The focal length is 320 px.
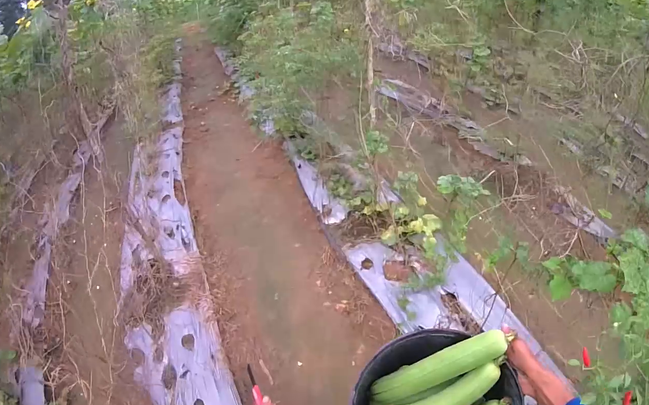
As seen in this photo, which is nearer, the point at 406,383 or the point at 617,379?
the point at 617,379

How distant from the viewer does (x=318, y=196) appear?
2.15 metres

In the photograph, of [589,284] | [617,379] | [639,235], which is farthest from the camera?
[589,284]

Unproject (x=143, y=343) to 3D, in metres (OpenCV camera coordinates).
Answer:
(-0.970, 0.667, 1.329)

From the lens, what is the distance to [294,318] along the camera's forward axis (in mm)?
1602

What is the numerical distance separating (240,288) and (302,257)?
0.41 m

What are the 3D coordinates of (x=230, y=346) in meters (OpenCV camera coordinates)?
(-0.510, 0.713, 1.462)

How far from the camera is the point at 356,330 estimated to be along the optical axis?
1.48 metres

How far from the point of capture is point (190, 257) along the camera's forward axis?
1847 mm

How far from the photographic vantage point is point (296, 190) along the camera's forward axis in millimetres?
2295

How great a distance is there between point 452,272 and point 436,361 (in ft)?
3.63

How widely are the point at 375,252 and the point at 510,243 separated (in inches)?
32.27

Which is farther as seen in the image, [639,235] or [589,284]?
[589,284]

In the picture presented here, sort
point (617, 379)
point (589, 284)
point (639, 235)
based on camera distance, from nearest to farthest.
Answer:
1. point (617, 379)
2. point (639, 235)
3. point (589, 284)

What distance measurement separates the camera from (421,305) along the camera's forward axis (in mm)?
1385

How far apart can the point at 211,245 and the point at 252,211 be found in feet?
1.37

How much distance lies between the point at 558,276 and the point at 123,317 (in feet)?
6.79

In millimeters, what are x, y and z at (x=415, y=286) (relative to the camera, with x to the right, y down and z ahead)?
(449, 413, 1489)

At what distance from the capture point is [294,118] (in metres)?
2.47

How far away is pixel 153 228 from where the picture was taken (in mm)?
1903

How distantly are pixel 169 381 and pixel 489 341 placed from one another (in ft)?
4.62

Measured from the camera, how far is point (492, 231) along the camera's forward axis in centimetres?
104.7
